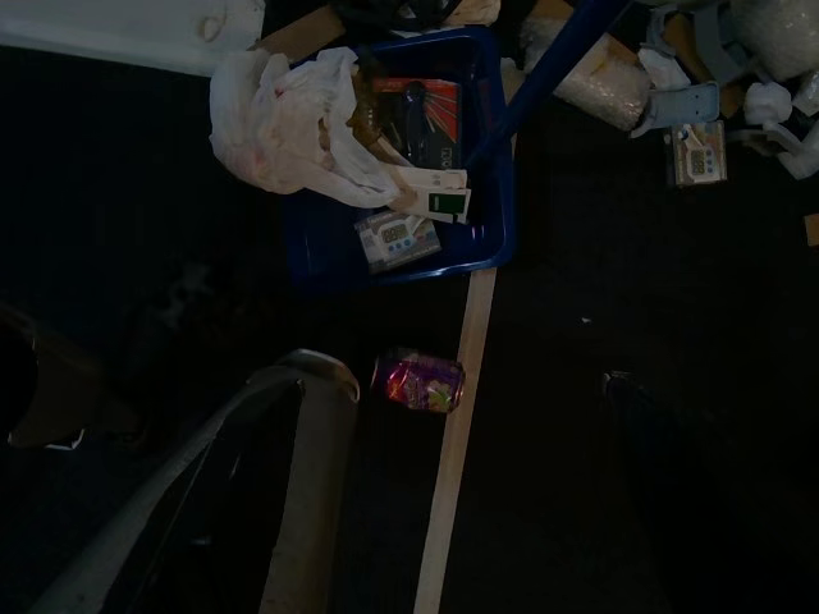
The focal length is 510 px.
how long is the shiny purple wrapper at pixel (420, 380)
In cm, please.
10 cm

